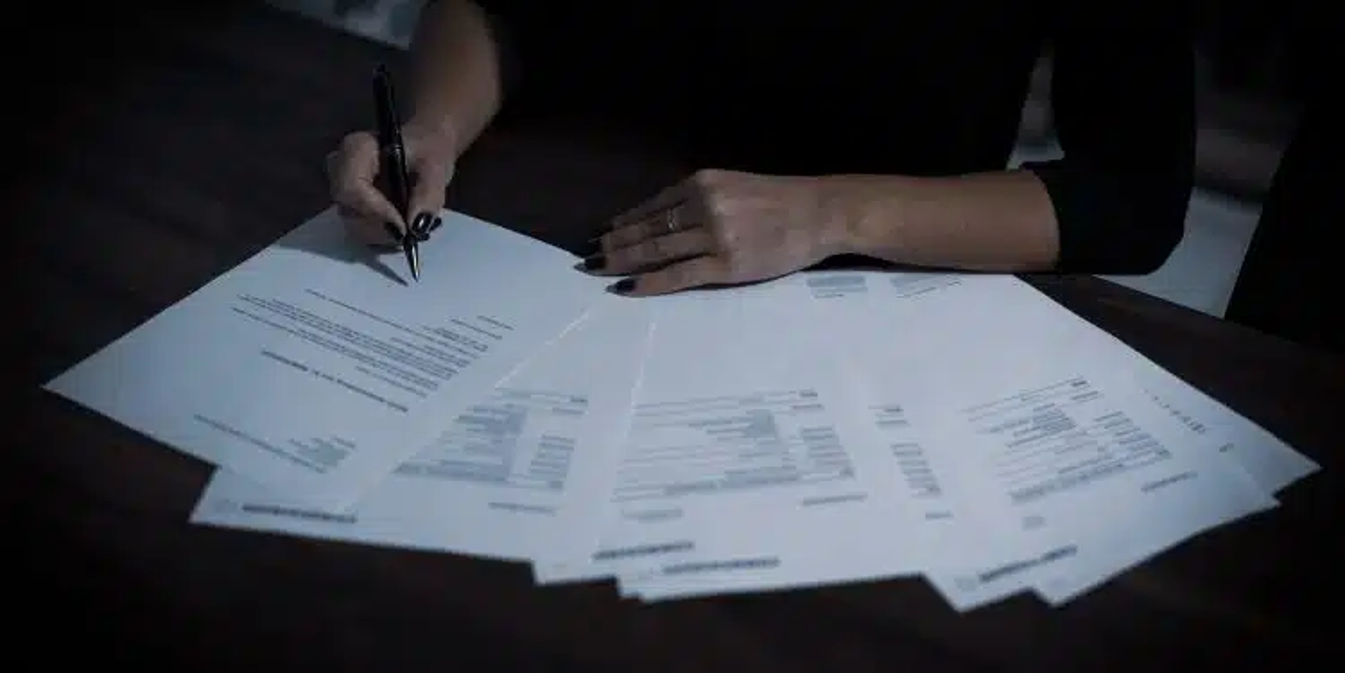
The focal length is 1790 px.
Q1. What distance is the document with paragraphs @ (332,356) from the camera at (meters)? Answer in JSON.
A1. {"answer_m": 1.062}

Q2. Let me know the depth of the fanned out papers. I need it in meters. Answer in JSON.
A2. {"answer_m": 1.032}

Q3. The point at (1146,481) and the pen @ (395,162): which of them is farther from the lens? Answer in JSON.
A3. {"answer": "pen @ (395,162)"}

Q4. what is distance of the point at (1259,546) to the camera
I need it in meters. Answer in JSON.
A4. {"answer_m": 0.985}

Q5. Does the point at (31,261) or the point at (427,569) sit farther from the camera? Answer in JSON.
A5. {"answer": "point at (31,261)"}

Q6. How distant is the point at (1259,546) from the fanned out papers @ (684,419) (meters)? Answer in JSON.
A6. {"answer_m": 0.327}

